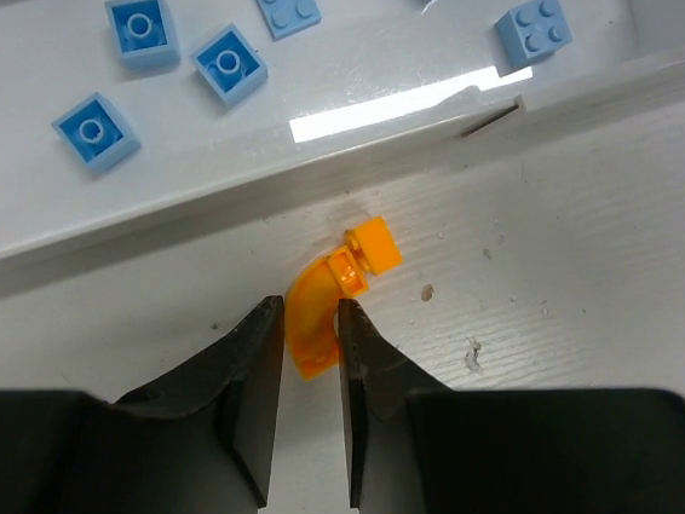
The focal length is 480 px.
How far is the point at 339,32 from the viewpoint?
0.147 metres

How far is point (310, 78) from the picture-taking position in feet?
0.482

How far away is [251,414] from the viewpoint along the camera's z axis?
0.317ft

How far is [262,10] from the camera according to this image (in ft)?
0.471

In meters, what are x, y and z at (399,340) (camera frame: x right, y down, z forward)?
(0.019, 0.028, 0.160)

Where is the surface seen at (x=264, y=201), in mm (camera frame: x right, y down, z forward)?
(-25, -18, 151)

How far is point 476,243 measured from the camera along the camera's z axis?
16.1cm

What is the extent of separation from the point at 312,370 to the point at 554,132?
0.114 metres

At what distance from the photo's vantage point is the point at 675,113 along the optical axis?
167 millimetres

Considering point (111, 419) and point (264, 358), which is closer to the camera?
point (111, 419)

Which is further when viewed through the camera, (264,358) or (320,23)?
(320,23)

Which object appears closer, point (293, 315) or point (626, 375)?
point (293, 315)

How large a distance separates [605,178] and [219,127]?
13.2 cm

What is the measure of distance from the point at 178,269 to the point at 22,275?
0.047 metres

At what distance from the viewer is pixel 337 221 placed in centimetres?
15.5

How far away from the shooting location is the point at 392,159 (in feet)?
0.510

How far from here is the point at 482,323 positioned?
163 mm

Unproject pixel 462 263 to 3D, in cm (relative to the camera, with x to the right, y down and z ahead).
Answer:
(4.1, 0.2, 16.1)

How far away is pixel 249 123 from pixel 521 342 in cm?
11.7

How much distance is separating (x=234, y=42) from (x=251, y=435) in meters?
0.108

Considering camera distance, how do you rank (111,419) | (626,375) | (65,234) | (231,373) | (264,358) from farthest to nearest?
1. (626,375)
2. (65,234)
3. (264,358)
4. (231,373)
5. (111,419)

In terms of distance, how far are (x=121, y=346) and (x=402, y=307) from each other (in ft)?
0.300

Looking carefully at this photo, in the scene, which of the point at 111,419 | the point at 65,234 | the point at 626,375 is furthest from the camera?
the point at 626,375
